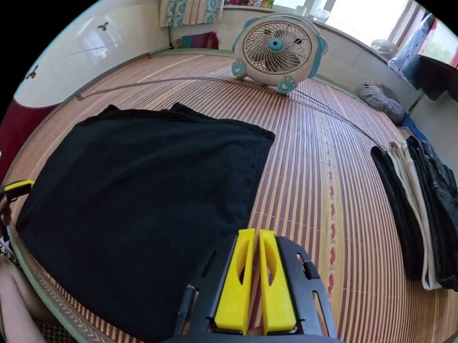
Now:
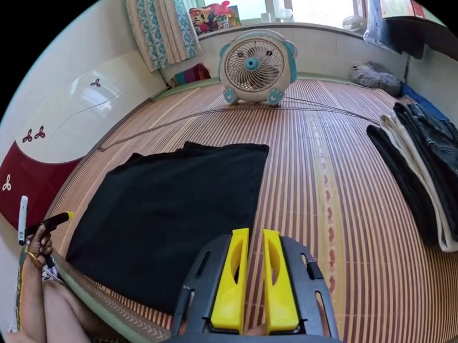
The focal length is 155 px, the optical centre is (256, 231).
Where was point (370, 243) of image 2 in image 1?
[365, 270]
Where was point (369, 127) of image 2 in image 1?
[374, 148]
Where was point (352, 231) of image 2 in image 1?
[351, 255]
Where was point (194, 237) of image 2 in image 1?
[165, 230]
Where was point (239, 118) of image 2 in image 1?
[243, 94]
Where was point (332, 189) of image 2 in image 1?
[337, 204]
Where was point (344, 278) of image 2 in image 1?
[339, 305]
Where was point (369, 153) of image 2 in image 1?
[371, 174]
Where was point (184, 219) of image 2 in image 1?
[154, 201]
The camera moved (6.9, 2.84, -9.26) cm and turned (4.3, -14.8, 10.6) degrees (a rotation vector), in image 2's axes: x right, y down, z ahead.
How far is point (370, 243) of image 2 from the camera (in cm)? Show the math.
Same point in image 1: (365, 270)
Lens distortion: too large to triangulate
Estimated depth ≈ 32.3 cm
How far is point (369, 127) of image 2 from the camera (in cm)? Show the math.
Same point in image 1: (374, 148)
Lens distortion: too large to triangulate
Estimated depth ≈ 50.6 cm
